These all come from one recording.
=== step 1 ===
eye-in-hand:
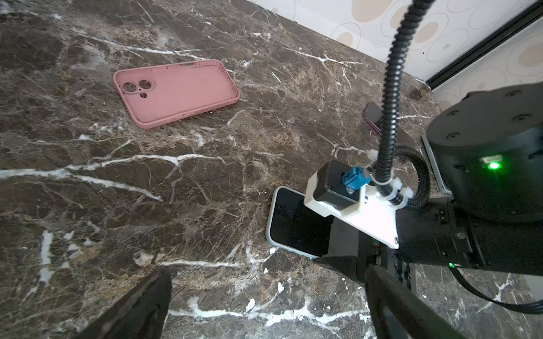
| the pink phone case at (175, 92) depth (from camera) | 264 mm |
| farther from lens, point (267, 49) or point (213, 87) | Point (267, 49) |
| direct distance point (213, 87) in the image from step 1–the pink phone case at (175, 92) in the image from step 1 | 55 mm |
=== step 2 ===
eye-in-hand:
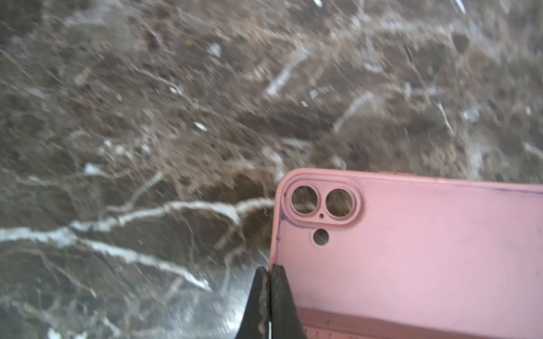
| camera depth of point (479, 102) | 158 mm |
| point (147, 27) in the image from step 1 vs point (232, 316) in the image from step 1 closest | Point (232, 316) in the image from step 1 |
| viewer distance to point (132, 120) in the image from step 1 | 226 mm |
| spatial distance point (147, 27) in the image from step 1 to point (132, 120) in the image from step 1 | 156 mm |
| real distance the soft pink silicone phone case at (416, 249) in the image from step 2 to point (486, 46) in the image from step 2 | 178 mm |
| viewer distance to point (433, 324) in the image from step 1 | 62 mm |
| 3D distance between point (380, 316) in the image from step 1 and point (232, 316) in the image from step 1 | 168 mm |
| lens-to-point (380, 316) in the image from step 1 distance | 86 mm |
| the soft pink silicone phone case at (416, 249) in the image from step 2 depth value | 101 mm |
